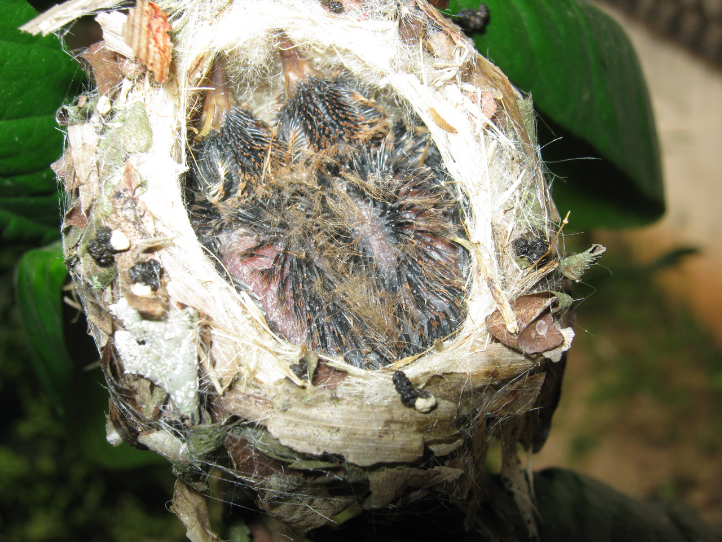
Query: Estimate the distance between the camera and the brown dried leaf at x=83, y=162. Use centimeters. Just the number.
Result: 6.6
